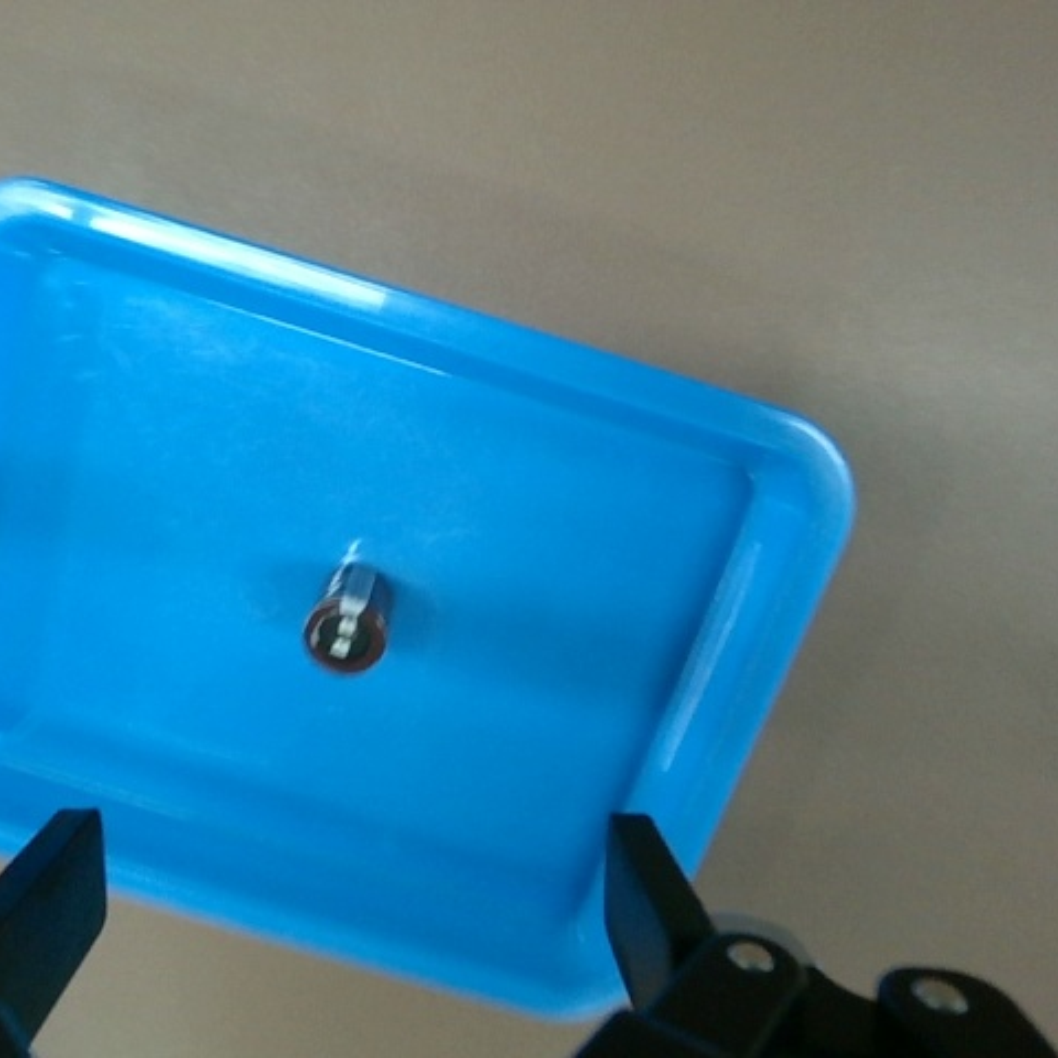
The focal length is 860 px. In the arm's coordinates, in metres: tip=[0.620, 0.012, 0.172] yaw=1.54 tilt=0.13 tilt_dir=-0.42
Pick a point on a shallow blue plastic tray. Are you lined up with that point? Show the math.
Shallow blue plastic tray: pixel (173, 417)
Going straight down, the gripper lands at: (405, 596)
Offset right in the picture ≈ -0.088 m
Offset up in the picture ≈ 0.073 m
Picture right, in the arm's axes = (cos(yaw), sin(yaw)) = (cos(1.54), sin(1.54)) = (0.031, 1.000)
Picture up, in the arm's axes = (-sin(yaw), cos(yaw)) = (-1.000, 0.031)
Move = offset right × picture right + offset up × picture up = -0.088 × (0.031, 1.000) + 0.073 × (-1.000, 0.031) = (-0.076, -0.086) m
Goal = tip + move = (0.620, 0.012) + (-0.076, -0.086) = (0.544, -0.074) m
Distance to move = √((-0.076)² + (-0.086)²) = 0.115 m
Lined up (within 0.02 m)? 0.115 ≥ 0.02, so no
